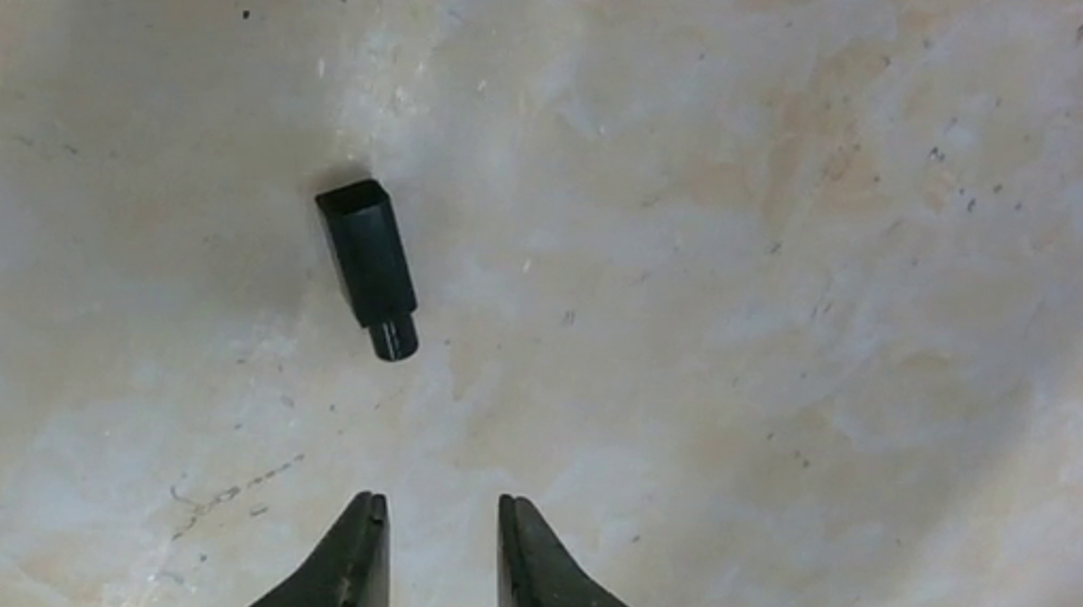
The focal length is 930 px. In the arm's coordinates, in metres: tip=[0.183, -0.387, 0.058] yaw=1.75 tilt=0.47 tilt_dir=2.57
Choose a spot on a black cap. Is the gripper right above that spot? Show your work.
Black cap: pixel (369, 267)
Where the gripper would land: (371, 339)
Offset right in the picture: about 0.000 m
Offset up in the picture: about 0.017 m
Picture right, in the arm's axes = (cos(yaw), sin(yaw)) = (cos(1.75), sin(1.75)) = (-0.178, 0.984)
Picture up, in the arm's axes = (-sin(yaw), cos(yaw)) = (-0.984, -0.178)
Move = offset right * picture right + offset up * picture up = 0.000 * (-0.178, 0.984) + 0.017 * (-0.984, -0.178) = (-0.017, -0.003) m
Target = tip + move = (0.183, -0.387) + (-0.017, -0.003) = (0.166, -0.390) m
Length of the move = sqrt((-0.017)^2 + (-0.003)^2) = 0.017 m
Lined up (within 0.02 m)? 0.017 < 0.02, so yes
